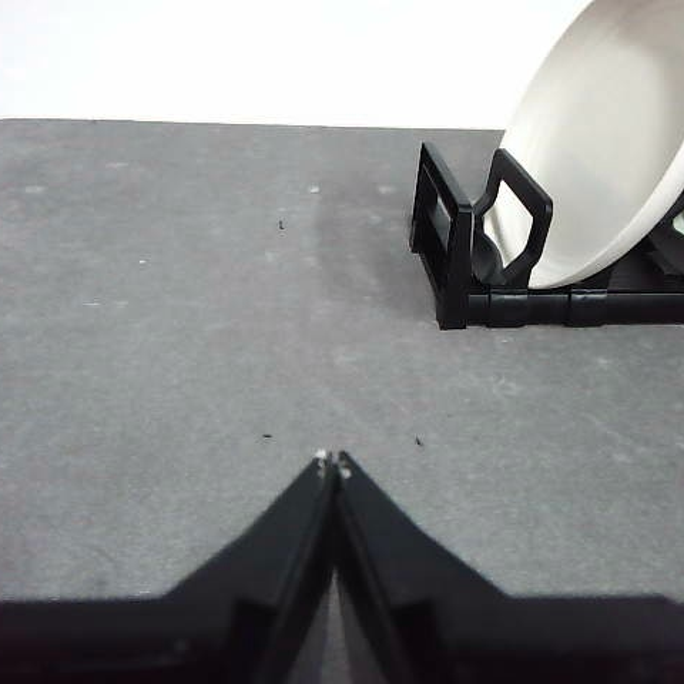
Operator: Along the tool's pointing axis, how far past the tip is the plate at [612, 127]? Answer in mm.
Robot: 313 millimetres
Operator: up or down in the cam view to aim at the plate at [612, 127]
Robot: Up
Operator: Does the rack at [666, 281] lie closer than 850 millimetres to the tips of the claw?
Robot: Yes
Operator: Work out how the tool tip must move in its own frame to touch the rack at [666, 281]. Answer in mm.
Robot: Right by 225 millimetres, then down by 43 millimetres, then forward by 312 millimetres
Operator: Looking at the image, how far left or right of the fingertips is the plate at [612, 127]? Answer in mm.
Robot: Right by 174 millimetres
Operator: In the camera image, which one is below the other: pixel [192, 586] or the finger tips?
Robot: Pixel [192, 586]
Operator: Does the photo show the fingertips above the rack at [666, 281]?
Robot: No
